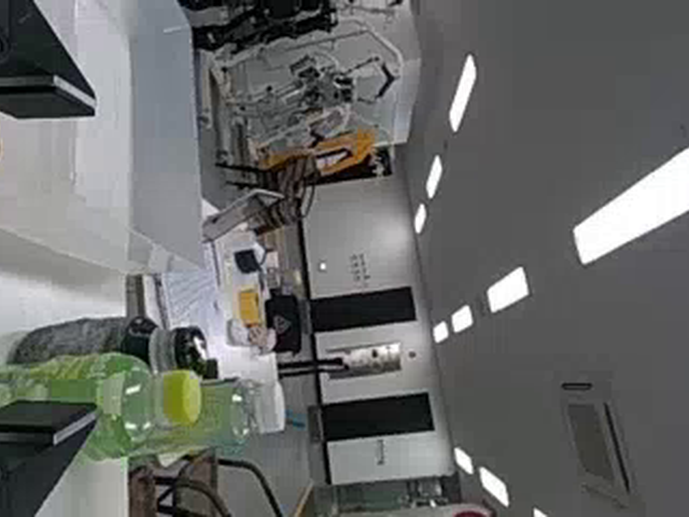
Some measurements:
Find the distance between the point at (x=29, y=343) and the camera. Answer: Depth: 0.32 m.
Identify the one closer to the camera: the point at (x=653, y=317) or the yellow-capped green bottle at (x=110, y=395). Answer: The yellow-capped green bottle at (x=110, y=395) is nearer.
In the actual world, the point at (x=653, y=317) is how far from the yellow-capped green bottle at (x=110, y=395)? Answer: I'd say 3.06 m.
I need to know which is nearer the camera, the point at (x=93, y=367) or the point at (x=623, y=74). Answer: The point at (x=93, y=367) is closest.
What distance separates the point at (x=659, y=229) from the camera? Answer: The camera is 2.58 m from the point at (x=659, y=229).
Determine whether the point at (x=106, y=59) is located at a distance greater than 0.3 m from the camera. Answer: Yes
